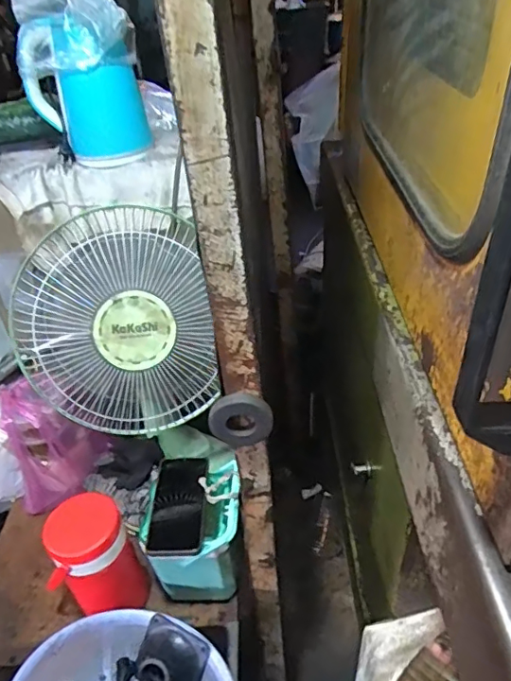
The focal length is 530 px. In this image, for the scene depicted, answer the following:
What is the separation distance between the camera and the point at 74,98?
982 mm

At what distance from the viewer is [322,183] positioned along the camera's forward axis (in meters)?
1.47

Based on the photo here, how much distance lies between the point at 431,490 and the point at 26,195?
0.91m

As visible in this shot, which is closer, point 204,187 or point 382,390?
point 204,187

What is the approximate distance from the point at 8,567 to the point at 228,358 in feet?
2.29

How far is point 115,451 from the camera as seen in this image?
1012mm

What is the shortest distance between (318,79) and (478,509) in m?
1.33

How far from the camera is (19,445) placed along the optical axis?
0.92 meters

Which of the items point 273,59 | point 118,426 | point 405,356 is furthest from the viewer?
point 273,59

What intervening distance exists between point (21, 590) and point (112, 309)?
52.6 cm

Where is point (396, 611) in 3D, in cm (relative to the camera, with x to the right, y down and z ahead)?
(22.7, 43.6, 85.5)

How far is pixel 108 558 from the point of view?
0.73m

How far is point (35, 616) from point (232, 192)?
77.7 centimetres

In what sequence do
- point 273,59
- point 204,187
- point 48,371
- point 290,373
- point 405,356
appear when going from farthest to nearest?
point 290,373, point 273,59, point 48,371, point 405,356, point 204,187

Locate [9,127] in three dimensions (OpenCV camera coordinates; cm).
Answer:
(-52.3, -45.5, 113.3)

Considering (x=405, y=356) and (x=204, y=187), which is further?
(x=405, y=356)

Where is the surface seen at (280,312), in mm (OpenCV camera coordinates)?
(60, -67, 1277)

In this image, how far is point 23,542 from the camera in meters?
0.97

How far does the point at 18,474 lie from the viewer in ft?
3.25

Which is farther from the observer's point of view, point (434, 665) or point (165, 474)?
point (165, 474)

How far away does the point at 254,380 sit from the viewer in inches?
22.01

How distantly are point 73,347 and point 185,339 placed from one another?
160 millimetres

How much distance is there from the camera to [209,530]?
0.76m
